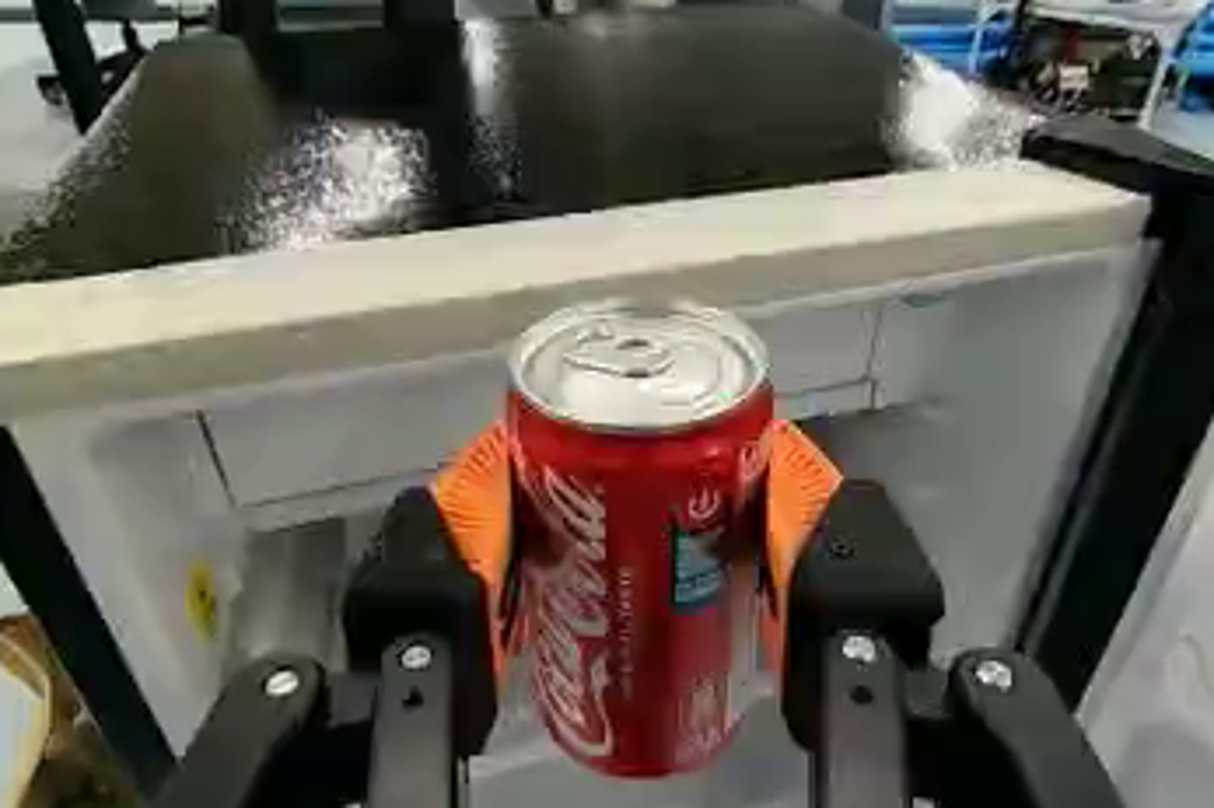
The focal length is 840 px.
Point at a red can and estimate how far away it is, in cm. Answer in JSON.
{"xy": [617, 620], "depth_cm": 18.3}
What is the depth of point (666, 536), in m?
0.174
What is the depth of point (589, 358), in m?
0.186
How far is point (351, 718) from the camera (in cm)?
12.1
